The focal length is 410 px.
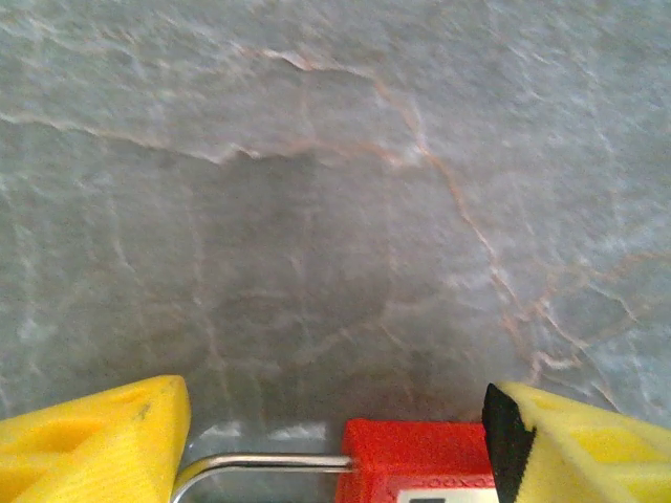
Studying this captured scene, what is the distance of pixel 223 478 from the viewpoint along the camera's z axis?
3.97 inches

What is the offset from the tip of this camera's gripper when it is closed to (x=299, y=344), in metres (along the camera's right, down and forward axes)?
(-0.009, -0.013, 0.006)

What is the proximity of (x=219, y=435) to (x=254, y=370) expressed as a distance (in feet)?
0.060

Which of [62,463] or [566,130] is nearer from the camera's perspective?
[62,463]

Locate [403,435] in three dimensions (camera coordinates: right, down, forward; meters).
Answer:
(0.018, 0.045, 0.101)

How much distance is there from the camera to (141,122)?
8.7 cm

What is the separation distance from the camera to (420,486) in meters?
0.091

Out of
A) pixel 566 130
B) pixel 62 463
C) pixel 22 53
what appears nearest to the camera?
pixel 62 463

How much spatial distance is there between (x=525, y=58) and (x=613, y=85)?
26 millimetres

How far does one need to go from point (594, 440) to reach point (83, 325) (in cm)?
10.3

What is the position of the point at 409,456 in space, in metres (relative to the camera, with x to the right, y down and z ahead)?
(0.018, 0.047, 0.094)

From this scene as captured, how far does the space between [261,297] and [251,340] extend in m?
0.011

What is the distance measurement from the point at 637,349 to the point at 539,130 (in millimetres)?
69

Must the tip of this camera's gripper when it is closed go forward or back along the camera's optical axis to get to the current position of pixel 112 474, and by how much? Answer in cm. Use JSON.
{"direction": "back", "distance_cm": 2.8}

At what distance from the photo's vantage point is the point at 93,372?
3.63 inches

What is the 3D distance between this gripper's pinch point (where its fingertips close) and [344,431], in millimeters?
15

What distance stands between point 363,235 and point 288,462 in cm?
5.8

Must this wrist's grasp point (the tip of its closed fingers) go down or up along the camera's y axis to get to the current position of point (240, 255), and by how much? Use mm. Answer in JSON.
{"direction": "up", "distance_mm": 34}

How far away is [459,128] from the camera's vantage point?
99mm

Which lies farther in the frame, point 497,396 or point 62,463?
point 497,396

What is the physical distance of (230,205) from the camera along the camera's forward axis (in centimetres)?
9.2

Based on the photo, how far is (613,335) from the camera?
0.375ft

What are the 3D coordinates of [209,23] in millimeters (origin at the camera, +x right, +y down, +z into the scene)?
(-26, -48, 86)

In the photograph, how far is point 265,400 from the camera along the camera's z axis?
0.100 m

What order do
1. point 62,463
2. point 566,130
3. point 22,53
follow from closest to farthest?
point 62,463 < point 22,53 < point 566,130

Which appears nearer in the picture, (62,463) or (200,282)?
(62,463)

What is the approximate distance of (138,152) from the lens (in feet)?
0.287
